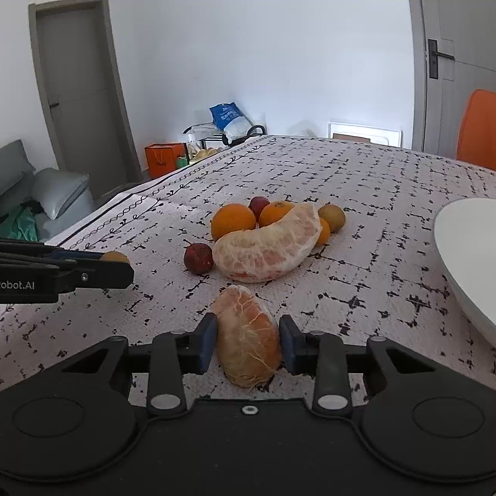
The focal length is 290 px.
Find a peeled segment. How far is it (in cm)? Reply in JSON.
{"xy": [257, 255], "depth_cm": 20.3}
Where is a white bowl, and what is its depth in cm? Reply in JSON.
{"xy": [490, 245], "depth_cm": 18.8}
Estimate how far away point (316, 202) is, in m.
0.292
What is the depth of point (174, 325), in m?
0.182
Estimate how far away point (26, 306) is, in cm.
20.4
